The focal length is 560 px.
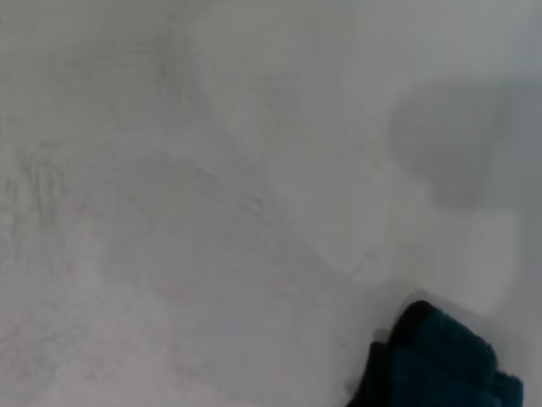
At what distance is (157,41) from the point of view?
25.8cm

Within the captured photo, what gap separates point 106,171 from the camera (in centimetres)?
24.9

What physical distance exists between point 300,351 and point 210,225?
0.066 meters

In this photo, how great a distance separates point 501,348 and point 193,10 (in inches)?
7.95

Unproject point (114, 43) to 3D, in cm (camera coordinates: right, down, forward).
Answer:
(-7.0, -7.2, 25.7)

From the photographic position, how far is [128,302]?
0.241 meters

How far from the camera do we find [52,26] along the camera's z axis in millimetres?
256

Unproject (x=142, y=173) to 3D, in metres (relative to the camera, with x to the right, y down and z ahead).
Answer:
(-0.056, -0.013, 0.249)

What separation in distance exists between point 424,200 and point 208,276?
101 mm

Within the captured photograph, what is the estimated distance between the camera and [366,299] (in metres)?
0.244

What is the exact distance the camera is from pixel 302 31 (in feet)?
0.858

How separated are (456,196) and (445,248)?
0.080ft

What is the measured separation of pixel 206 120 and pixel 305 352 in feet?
0.361

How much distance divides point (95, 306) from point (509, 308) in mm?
177

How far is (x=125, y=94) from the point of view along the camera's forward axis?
0.254 m

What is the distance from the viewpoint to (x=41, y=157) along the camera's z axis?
24.8 cm

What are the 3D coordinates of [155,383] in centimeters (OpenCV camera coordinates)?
(-4.7, 7.4, 23.6)

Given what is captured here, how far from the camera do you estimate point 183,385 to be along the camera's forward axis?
23.6cm
